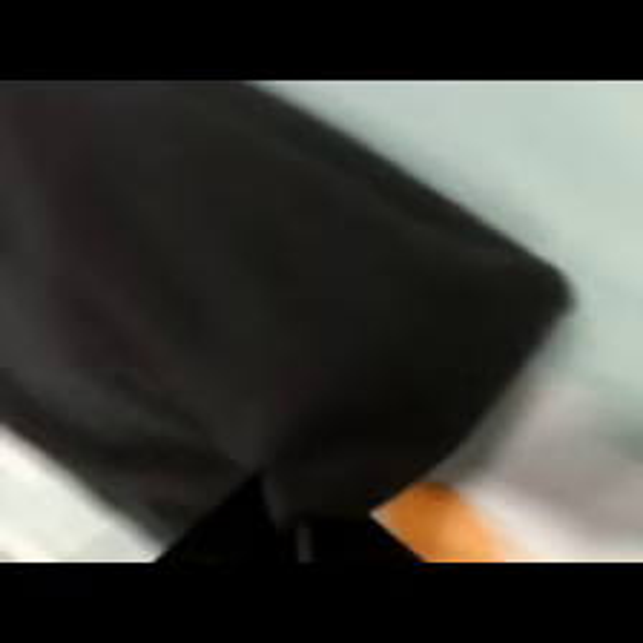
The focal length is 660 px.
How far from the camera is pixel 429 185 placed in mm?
116

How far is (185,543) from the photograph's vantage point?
0.137 metres

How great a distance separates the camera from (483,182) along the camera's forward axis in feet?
0.357

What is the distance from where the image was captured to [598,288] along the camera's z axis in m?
0.104

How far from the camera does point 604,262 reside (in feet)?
0.331

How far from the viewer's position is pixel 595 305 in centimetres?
10.6

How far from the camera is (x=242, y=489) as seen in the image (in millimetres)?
171
